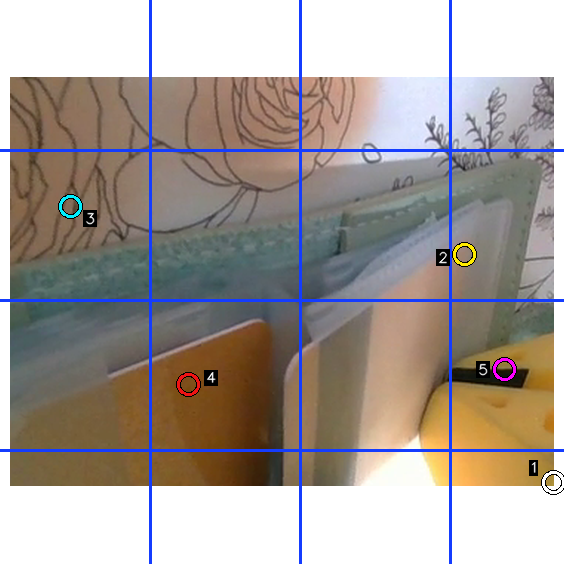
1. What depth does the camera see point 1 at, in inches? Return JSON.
{"result_in": 3.2}
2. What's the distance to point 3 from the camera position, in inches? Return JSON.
{"result_in": 2.6}
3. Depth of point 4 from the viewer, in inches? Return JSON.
{"result_in": 2.8}
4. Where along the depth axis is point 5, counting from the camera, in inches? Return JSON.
{"result_in": 4.5}
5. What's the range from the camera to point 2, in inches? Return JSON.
{"result_in": 4.2}
